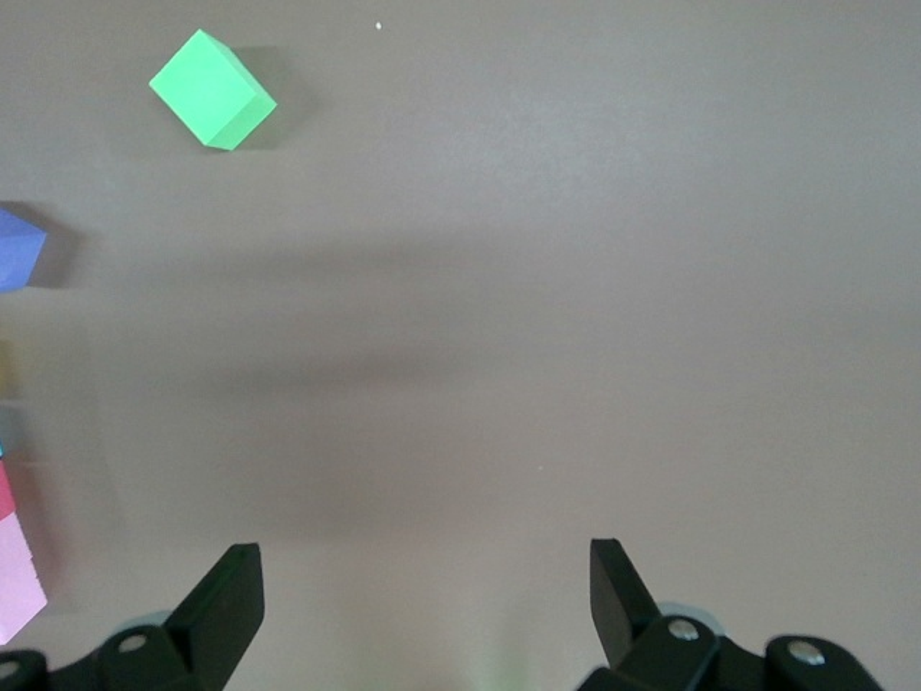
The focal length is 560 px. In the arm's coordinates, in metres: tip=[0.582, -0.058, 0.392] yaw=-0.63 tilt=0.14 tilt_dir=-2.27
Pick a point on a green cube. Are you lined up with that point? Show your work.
Green cube: pixel (206, 85)
Spot straight below the gripper: (452, 307)
Error right in the image ≈ -0.192 m
Error up in the image ≈ 0.193 m
Image right, in the arm's axes = (cos(yaw), sin(yaw)) = (cos(-0.63), sin(-0.63)) = (0.808, -0.589)
Image up, in the arm's axes = (-sin(yaw), cos(yaw)) = (0.589, 0.808)
Move = error right * image right + error up * image up = -0.192 * (0.808, -0.589) + 0.193 * (0.589, 0.808) = (-0.041, 0.269) m
New position = tip + move = (0.582, -0.058) + (-0.041, 0.269) = (0.541, 0.211) m
Distance to move = sqrt((-0.041)^2 + 0.269^2) = 0.272 m
Lined up (within 0.02 m)? 0.272 >= 0.02, so no
